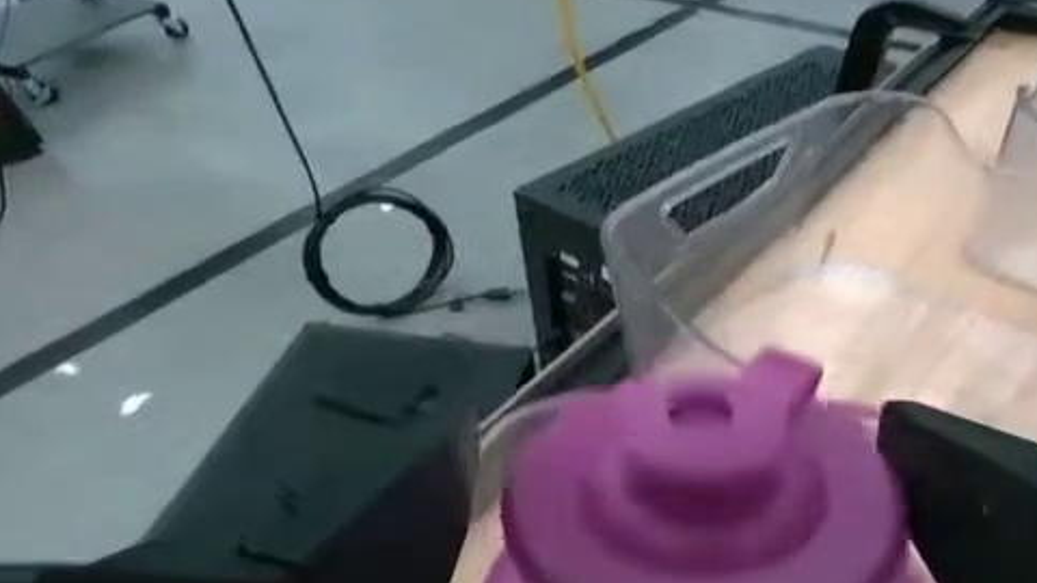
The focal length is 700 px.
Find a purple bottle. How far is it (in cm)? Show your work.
Pixel: (703, 575)
Opposite edges: (504, 524), (904, 524)
Apparent size = 904 - 504 = 400 px
Real size: about 5.3 cm
Depth = focal length * real size / apparent size = 700 * 5.3 / 400 = 9.3 cm
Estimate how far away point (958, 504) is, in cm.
8.6
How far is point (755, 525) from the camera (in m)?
0.09
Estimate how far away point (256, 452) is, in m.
0.64
